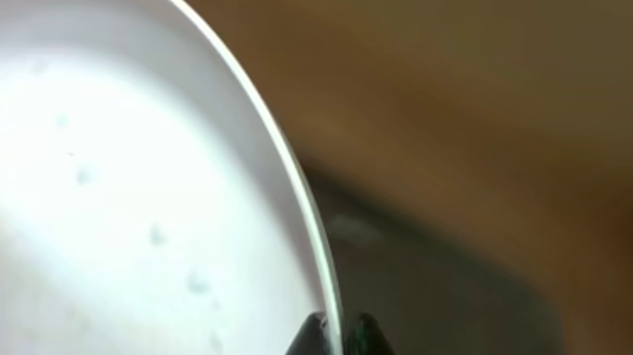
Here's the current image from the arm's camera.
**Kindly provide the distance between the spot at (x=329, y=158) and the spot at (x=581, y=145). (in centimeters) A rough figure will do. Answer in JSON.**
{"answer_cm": 32}

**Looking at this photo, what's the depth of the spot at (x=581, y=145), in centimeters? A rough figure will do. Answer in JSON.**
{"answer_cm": 59}

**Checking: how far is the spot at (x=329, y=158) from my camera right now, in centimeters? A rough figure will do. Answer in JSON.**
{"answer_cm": 44}

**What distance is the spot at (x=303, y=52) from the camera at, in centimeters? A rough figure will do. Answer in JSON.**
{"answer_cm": 49}

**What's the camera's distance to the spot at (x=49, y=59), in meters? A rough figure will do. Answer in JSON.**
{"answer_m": 0.14}

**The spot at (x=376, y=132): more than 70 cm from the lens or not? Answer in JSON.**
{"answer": false}

